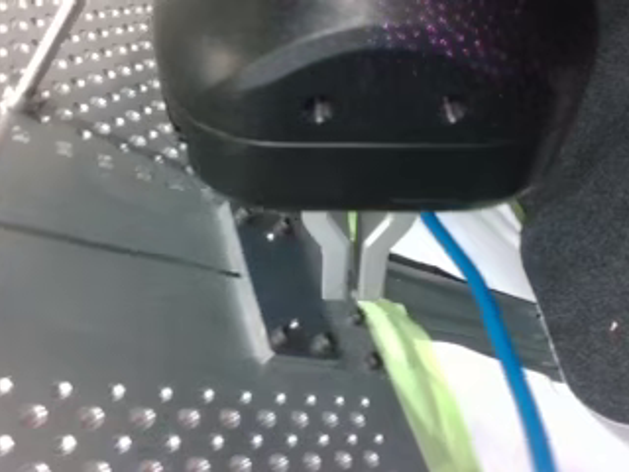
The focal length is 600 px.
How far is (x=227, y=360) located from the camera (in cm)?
26.6

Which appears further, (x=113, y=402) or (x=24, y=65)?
(x=24, y=65)

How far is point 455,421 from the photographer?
35.2cm

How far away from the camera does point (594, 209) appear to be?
65.7cm

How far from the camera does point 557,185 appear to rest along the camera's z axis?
742mm

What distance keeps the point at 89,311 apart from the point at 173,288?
0.151 feet

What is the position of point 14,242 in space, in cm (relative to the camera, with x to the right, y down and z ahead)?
(-11.6, 0.3, 23.1)

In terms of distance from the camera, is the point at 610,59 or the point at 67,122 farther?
the point at 610,59

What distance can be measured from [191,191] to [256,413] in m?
0.130

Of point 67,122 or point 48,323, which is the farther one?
point 67,122

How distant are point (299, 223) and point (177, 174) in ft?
0.283

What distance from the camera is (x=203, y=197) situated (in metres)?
0.331

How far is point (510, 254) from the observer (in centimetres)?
66.9

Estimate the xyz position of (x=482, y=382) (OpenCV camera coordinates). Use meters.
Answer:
(0.115, 0.100, 0.406)

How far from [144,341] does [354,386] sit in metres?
0.122

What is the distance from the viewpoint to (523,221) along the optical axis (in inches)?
30.06

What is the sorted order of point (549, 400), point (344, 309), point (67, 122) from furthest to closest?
point (549, 400), point (344, 309), point (67, 122)

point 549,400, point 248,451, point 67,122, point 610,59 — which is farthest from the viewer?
point 610,59

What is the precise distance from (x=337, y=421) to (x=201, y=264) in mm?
102

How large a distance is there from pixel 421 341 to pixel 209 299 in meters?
0.156

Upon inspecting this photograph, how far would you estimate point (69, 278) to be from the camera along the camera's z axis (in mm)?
237

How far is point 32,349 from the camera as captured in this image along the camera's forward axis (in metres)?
0.208

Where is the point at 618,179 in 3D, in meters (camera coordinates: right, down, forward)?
(0.327, -0.060, 0.652)
